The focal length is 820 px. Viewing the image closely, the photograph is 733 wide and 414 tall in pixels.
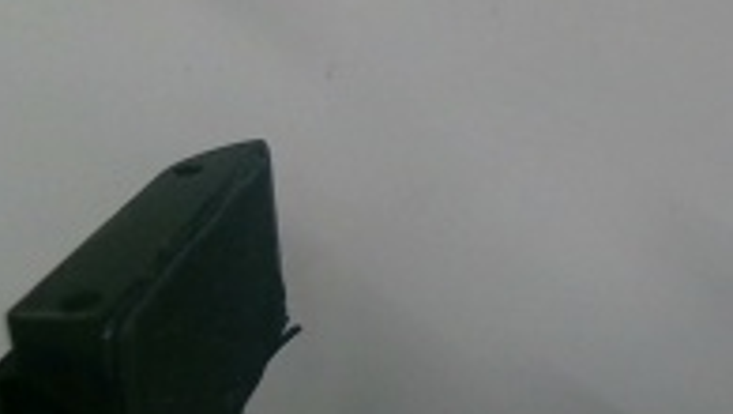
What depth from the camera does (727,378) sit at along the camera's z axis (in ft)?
0.41

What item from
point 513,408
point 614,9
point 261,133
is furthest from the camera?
point 614,9

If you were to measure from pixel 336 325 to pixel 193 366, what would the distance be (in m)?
0.05

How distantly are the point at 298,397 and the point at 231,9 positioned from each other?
7.5cm

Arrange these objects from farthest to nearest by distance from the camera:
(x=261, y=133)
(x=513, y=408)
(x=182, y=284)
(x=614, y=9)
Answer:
(x=614, y=9)
(x=261, y=133)
(x=513, y=408)
(x=182, y=284)

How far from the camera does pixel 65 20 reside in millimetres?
151

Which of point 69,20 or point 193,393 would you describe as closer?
point 193,393

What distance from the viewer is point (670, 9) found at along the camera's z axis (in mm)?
172

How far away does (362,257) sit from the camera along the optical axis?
131 mm

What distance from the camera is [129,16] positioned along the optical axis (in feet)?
0.50

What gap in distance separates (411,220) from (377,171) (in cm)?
1.1

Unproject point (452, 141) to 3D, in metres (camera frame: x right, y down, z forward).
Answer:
(0.016, -0.012, 0.146)

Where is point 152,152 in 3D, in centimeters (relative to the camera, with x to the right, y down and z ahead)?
(-3.3, -0.9, 13.8)

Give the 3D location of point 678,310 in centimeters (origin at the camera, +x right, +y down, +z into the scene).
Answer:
(5.2, 1.8, 13.1)

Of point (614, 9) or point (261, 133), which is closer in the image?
point (261, 133)

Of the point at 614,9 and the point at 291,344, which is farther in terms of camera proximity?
the point at 614,9

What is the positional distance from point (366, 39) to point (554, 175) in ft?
0.15

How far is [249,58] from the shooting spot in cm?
15.1

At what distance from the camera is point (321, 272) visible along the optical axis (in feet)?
0.42

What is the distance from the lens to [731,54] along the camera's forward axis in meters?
0.17

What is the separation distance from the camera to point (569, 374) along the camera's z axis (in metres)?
0.12

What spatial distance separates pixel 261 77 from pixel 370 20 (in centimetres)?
2.5

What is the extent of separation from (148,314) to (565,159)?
0.309ft
